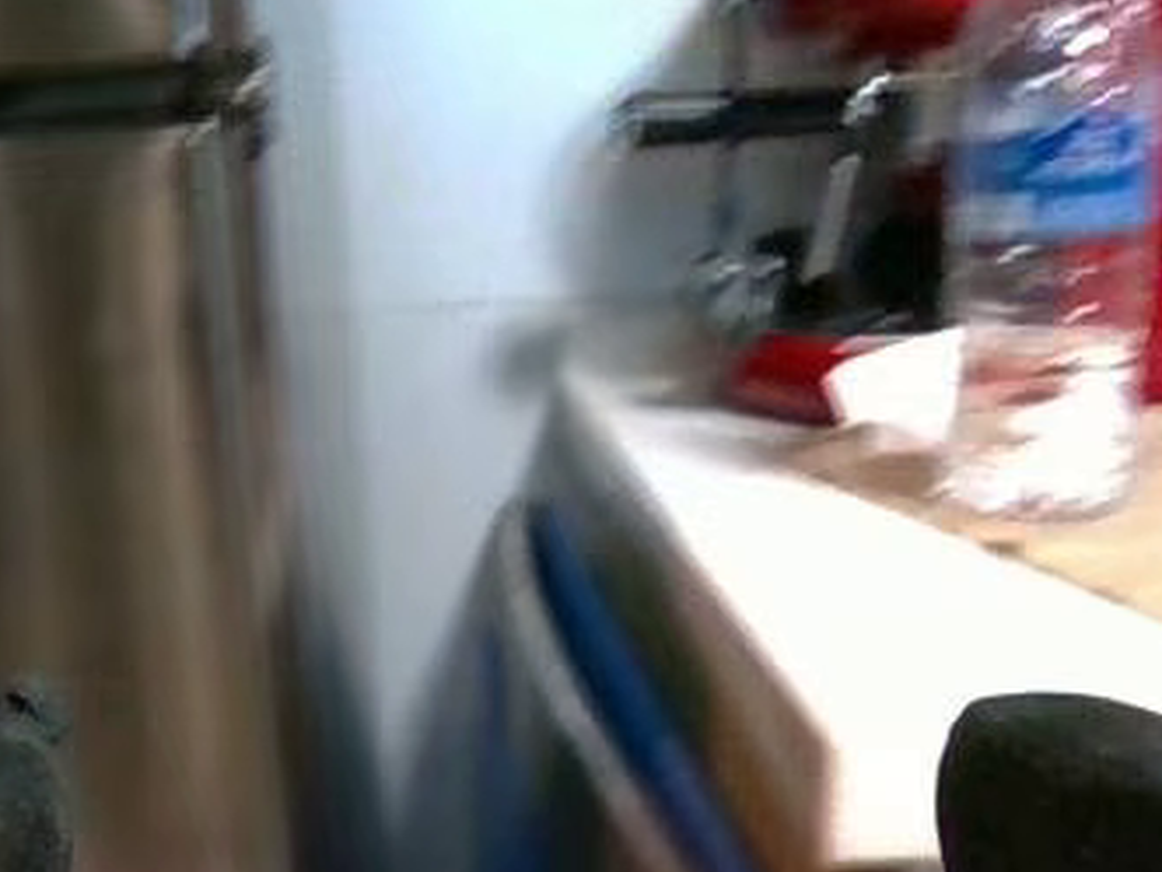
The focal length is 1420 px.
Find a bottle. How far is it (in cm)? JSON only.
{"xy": [1062, 127], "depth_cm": 45.4}
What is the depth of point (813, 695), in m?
0.360
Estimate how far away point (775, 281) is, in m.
0.701
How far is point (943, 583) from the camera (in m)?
0.448
